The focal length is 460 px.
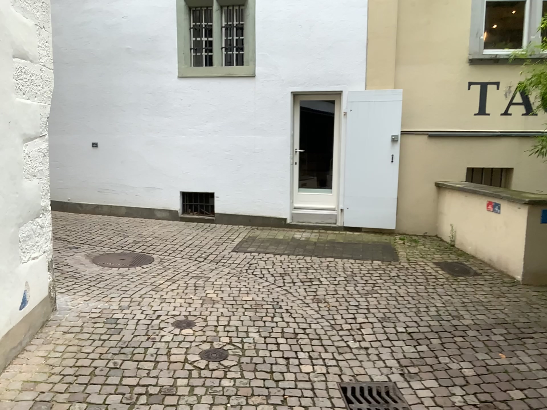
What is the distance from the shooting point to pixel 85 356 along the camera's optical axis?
315cm

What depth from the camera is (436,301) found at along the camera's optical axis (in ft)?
14.7

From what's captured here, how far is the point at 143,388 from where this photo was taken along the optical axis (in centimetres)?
280

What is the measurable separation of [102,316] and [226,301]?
3.70ft

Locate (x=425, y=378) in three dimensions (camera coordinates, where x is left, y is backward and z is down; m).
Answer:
(-1.05, -3.08, 1.17)

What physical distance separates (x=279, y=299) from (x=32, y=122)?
2.67 m

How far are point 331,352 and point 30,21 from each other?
330 centimetres

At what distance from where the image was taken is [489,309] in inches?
167

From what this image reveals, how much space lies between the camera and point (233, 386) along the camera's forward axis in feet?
9.43

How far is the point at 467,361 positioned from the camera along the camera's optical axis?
3.30 meters

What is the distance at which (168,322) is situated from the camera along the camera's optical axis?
150 inches

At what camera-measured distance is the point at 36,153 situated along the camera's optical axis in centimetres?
343

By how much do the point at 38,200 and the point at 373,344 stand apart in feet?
9.34

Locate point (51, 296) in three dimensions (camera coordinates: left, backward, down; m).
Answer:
(1.86, -3.89, 0.78)

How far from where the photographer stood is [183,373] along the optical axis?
300cm

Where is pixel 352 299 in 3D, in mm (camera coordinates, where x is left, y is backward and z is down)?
(-835, -4551, 937)
